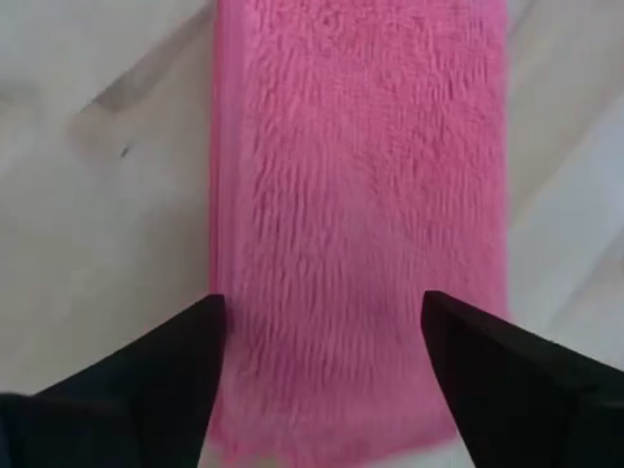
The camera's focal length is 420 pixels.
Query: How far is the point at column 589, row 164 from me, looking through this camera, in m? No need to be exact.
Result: around 0.18 m
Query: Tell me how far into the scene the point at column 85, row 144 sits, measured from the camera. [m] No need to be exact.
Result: around 0.12 m
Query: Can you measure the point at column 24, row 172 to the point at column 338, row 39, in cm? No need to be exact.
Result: around 10 cm
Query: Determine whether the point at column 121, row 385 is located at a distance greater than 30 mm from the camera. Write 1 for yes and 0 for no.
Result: 1
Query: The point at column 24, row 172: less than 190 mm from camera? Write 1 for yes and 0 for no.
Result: 1
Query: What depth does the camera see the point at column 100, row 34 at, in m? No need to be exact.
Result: around 0.12 m
